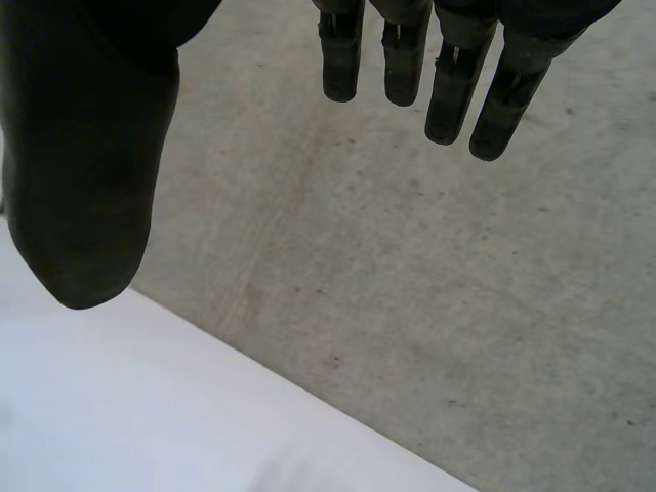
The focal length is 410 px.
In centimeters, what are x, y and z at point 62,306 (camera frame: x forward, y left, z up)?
(63.1, 41.3, -10.2)

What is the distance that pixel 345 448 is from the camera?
605mm

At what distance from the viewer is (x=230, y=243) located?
2.425 ft

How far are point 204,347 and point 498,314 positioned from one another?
48.9 cm

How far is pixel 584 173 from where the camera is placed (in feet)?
1.951

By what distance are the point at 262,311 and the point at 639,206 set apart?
2.001ft

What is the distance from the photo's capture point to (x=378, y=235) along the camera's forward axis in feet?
2.206

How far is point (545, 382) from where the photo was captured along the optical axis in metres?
0.614

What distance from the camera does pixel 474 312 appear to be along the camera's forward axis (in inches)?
25.11

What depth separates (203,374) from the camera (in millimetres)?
630

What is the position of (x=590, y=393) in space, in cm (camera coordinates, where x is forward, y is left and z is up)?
(59.9, -39.9, -22.5)

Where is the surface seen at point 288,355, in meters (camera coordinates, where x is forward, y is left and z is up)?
(0.715, 0.063, -0.199)

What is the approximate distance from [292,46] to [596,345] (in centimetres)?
68.4

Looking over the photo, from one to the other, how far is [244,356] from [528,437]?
482 millimetres

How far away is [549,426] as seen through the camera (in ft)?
2.012

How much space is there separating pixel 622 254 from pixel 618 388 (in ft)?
0.651

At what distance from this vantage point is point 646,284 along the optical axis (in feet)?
1.896

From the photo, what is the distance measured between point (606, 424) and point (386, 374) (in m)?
0.328
